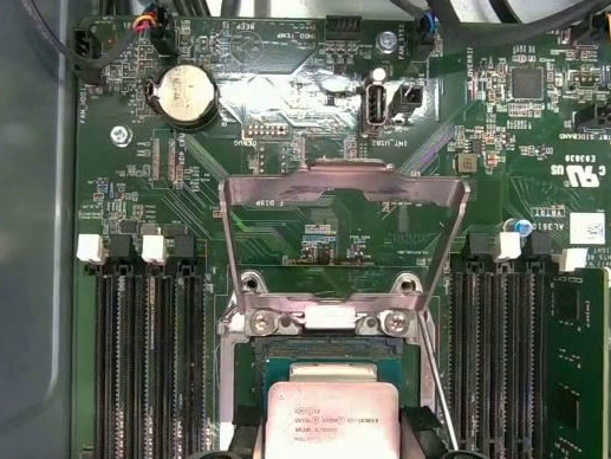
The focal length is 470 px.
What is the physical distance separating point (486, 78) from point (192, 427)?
16.5cm

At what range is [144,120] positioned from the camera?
0.17 metres

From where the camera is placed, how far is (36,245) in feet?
0.48

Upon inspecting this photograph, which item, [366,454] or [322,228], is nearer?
[366,454]

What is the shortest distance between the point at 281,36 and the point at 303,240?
0.07m

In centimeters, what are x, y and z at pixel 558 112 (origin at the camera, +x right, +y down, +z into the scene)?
(9.3, -4.3, 17.2)

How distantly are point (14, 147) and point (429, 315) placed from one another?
0.471 feet

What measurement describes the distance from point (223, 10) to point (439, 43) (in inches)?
3.32

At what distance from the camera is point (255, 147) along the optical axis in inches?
6.67

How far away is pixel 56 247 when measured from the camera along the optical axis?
0.16 metres

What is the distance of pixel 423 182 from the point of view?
0.381ft

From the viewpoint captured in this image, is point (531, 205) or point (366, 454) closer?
point (366, 454)

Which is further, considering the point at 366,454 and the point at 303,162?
the point at 303,162

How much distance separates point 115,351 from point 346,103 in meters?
0.12

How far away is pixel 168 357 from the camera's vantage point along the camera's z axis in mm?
163

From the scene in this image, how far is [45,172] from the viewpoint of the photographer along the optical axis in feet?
0.50

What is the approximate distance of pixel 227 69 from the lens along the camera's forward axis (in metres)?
0.17

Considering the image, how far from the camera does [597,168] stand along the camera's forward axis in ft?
0.56

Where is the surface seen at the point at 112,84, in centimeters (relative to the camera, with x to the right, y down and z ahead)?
(-6.9, -5.2, 16.9)

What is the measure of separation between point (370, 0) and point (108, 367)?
169mm

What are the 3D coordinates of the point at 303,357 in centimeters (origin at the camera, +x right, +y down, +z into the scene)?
(-0.1, 4.3, 15.4)
